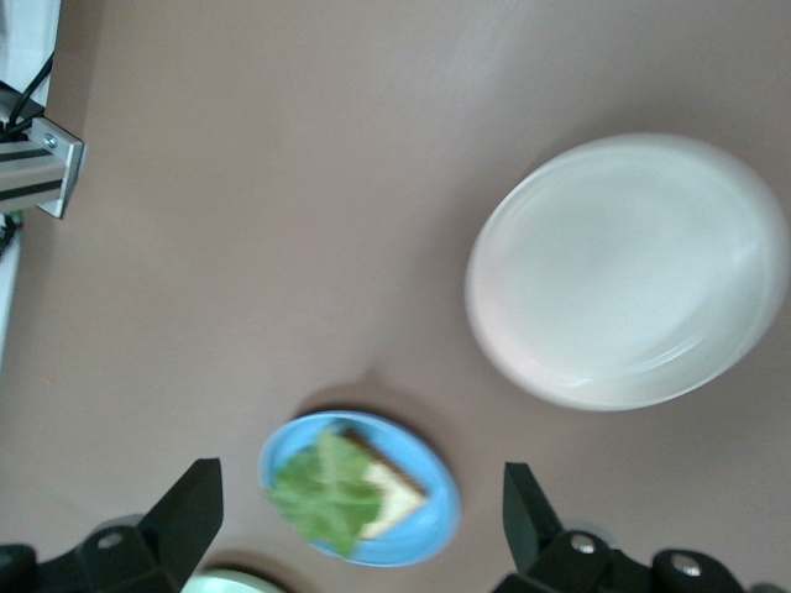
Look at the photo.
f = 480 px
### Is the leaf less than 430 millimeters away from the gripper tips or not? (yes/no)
yes

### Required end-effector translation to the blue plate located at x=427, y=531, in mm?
right: 42, down: 212 and forward: 294

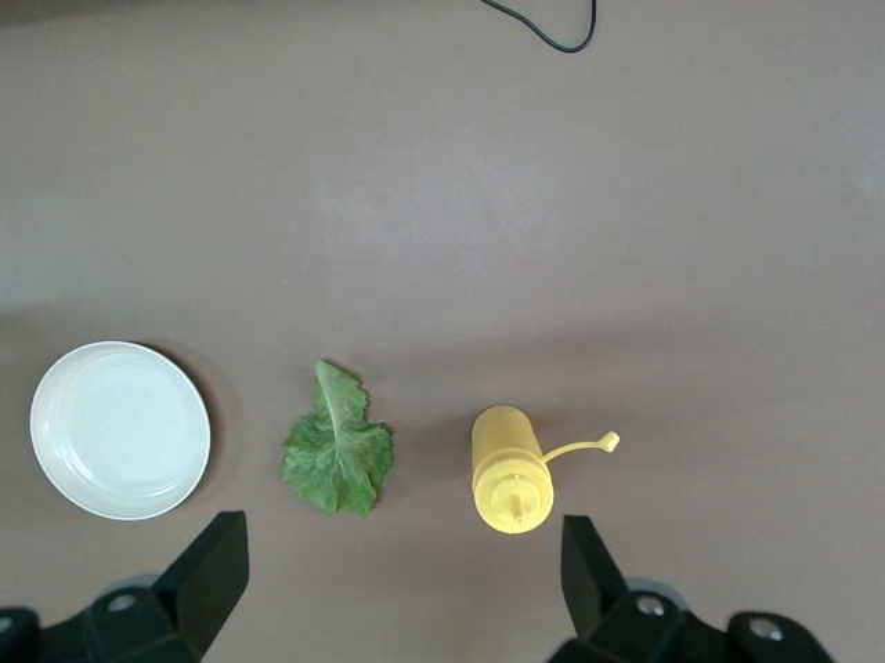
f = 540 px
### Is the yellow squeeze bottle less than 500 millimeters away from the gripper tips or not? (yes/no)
yes

